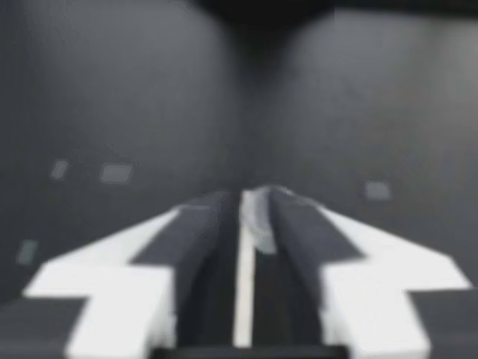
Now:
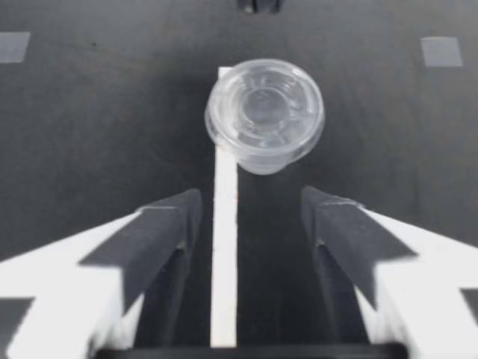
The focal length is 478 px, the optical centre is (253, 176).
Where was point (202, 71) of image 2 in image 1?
[233, 194]
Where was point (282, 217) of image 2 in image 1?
[278, 278]
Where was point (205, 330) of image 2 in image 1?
[230, 338]
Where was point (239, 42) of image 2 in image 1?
[256, 178]
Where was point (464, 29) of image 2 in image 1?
[391, 178]
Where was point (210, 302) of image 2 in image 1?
[233, 323]
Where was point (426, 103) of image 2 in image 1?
[366, 219]
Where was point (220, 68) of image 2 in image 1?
[244, 192]
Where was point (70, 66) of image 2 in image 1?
[155, 186]
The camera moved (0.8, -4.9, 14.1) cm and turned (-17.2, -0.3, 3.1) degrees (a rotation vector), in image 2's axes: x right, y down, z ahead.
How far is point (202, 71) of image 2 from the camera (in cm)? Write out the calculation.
In image 1: (233, 194)
Lens distortion: small
Without the rotation = (233, 194) rotated by (17.2, 0.3, -3.1) degrees = (232, 49)
Disparity in x = 232 - 202 = 30 px
Pixels from centre = 232 - 253 = -21 px
Depth = (focal length * move right - pixels from centre * move ahead) / disparity = (478 * 0.8 - (-21) * 14.1) / 30 = (382.4 - (-296.1)) / 30 = 678.5 / 30 = 22.6 cm
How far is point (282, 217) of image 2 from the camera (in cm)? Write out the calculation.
In image 1: (278, 278)
Lens distortion: small
Without the rotation = (278, 278) rotated by (17.2, 0.3, -3.1) degrees = (282, 131)
Disparity in y = 131 - 217 = -86 px
Pixels from centre = 131 - 176 = -45 px
Depth = (focal length * move down - pixels from centre * move ahead) / disparity = (478 * (-4.9) - (-45) * 14.1) / (-86) = (-2342.2 - (-634.5)) / (-86) = -1707.7 / (-86) = 19.9 cm
